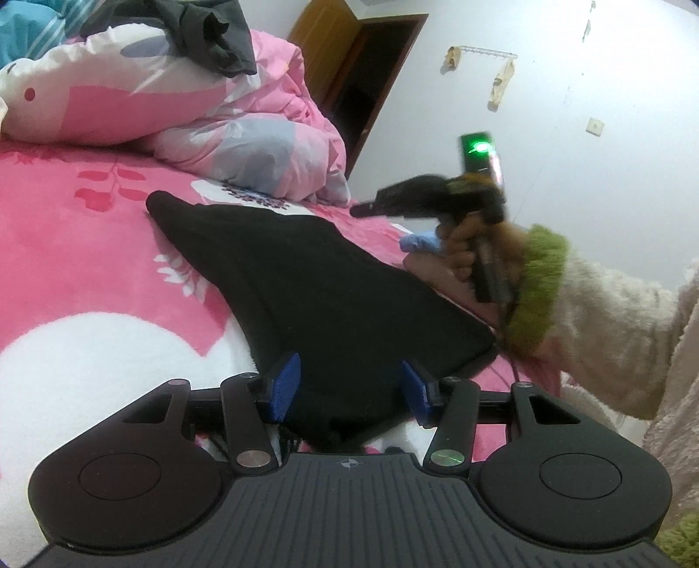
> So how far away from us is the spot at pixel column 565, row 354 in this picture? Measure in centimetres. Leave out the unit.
27.4
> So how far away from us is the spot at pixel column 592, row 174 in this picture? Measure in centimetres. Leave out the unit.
113.8
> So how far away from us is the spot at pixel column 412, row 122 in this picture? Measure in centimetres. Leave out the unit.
183.8
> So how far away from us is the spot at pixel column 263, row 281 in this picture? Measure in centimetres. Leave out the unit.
20.7
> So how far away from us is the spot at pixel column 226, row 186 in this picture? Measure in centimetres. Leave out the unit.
50.2
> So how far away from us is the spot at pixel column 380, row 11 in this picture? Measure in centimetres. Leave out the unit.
204.8
